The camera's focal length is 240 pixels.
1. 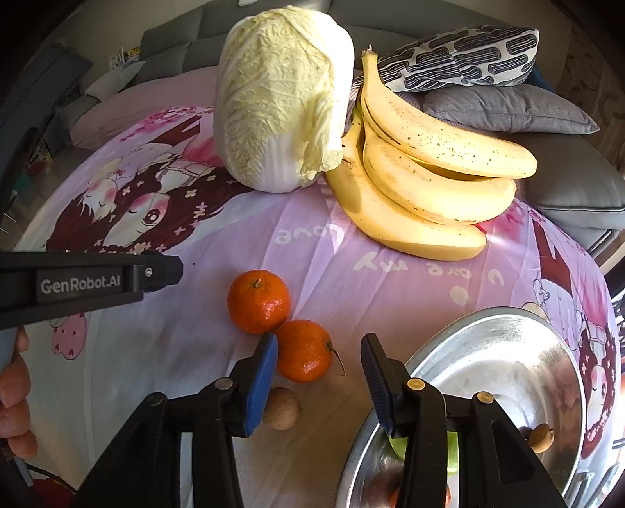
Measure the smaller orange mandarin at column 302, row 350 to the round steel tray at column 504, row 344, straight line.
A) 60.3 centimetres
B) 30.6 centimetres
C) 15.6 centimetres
C)
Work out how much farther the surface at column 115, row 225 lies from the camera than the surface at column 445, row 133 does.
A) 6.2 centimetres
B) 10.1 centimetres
A)
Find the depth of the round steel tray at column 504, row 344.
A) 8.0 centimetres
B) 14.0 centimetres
B)
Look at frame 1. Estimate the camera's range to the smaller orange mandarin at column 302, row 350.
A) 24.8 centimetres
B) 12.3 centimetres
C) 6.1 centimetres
B)
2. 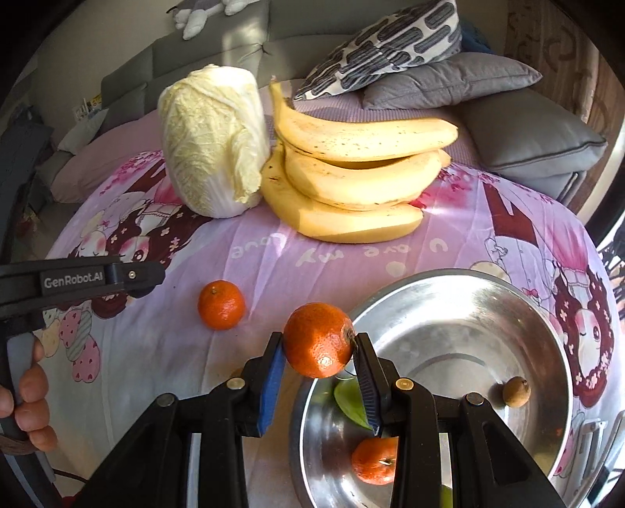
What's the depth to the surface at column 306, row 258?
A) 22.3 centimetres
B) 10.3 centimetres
A)
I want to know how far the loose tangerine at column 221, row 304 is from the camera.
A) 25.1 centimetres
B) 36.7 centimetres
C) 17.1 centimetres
C)
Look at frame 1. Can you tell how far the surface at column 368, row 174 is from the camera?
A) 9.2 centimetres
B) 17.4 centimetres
B)
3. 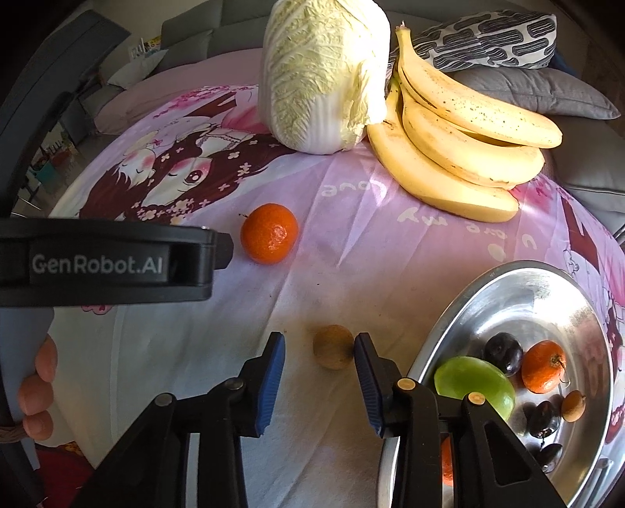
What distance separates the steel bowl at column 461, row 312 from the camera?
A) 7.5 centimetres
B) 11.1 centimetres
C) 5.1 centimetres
B)
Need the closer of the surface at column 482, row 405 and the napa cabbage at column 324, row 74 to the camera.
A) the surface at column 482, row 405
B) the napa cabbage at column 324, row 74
A)
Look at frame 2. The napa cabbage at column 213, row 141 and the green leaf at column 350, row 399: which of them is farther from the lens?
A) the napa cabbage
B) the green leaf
A)
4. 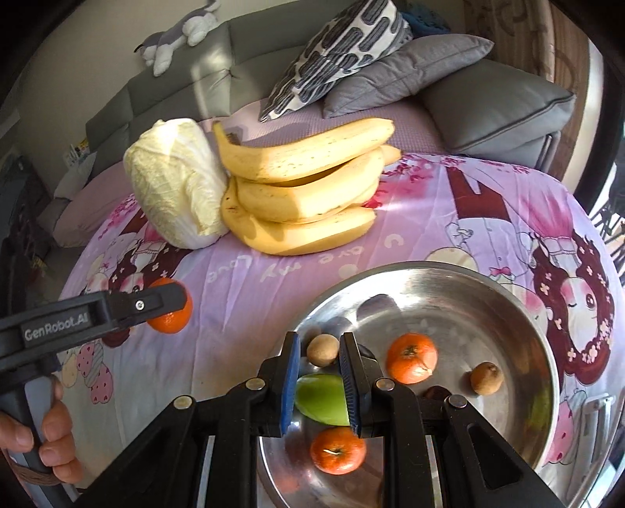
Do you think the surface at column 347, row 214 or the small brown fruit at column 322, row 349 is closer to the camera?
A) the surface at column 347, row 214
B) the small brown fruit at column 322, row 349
B)
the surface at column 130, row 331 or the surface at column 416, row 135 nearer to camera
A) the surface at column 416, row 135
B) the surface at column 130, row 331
B)
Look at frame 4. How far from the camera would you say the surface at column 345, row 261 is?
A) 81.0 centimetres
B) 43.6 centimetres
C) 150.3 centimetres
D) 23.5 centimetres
D)
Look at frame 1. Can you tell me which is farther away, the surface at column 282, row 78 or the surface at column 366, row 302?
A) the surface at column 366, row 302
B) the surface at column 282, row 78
A)
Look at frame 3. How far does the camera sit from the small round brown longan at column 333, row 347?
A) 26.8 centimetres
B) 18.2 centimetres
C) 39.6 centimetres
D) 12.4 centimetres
D)
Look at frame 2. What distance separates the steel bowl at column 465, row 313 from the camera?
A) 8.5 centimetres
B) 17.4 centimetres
B)
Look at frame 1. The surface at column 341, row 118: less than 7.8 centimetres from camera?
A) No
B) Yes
A)
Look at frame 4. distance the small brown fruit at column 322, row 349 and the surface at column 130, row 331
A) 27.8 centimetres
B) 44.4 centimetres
A)
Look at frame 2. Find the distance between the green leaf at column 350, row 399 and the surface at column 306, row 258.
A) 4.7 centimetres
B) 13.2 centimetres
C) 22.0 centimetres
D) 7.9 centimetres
B)
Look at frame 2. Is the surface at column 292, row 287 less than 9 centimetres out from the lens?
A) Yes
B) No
B)
